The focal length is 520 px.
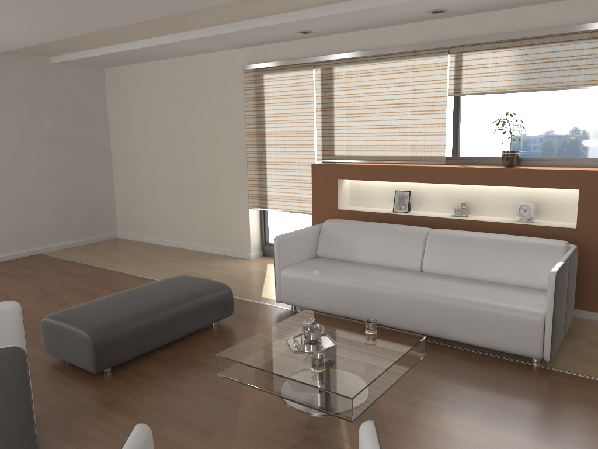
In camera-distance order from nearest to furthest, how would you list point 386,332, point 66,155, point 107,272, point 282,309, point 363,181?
point 386,332
point 282,309
point 363,181
point 107,272
point 66,155

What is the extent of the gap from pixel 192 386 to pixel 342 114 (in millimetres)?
3214

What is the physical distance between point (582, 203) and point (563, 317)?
42.7 inches

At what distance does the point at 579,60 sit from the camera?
404cm

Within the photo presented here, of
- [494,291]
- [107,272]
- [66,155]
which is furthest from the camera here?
[66,155]

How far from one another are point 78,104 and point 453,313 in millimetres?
6012

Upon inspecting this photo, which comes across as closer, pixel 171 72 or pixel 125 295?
pixel 125 295

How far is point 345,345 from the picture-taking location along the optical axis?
3.05m

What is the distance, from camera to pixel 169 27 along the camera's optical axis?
5167mm

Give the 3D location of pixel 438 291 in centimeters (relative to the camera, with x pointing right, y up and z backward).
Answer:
(101, -49, -376)

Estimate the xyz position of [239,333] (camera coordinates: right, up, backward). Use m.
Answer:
(-0.46, -0.85, -4.06)

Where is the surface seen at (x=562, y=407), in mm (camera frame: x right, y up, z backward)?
(1468, -1021, -2889)

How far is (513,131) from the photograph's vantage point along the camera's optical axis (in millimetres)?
4658

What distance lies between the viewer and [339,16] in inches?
175

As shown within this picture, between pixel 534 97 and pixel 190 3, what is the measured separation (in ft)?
9.81

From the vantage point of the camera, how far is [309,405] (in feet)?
8.59

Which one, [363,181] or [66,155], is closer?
[363,181]

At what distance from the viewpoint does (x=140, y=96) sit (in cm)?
718

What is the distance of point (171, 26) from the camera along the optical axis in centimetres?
509

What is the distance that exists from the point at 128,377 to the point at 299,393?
1.34 metres

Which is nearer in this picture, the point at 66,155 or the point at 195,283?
the point at 195,283

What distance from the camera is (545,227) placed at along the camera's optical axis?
4.30 meters

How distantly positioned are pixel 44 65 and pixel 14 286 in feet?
10.2
